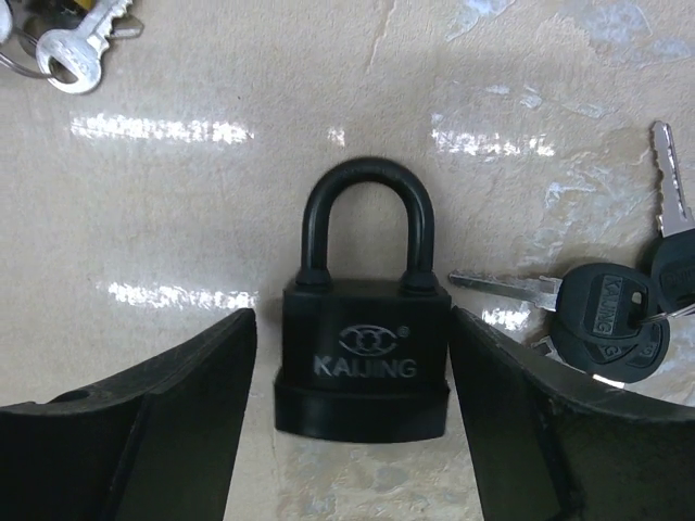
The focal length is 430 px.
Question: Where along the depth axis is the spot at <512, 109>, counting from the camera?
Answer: Roughly 13.5 cm from the viewpoint.

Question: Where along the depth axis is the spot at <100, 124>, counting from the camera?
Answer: Roughly 14.5 cm from the viewpoint.

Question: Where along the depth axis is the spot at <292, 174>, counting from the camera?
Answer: Roughly 14.5 cm from the viewpoint.

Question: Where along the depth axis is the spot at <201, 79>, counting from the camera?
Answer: Roughly 13.9 cm from the viewpoint.

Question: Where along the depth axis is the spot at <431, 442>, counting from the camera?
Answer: Roughly 16.8 cm from the viewpoint.

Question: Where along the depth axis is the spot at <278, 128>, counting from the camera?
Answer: Roughly 14.2 cm from the viewpoint.

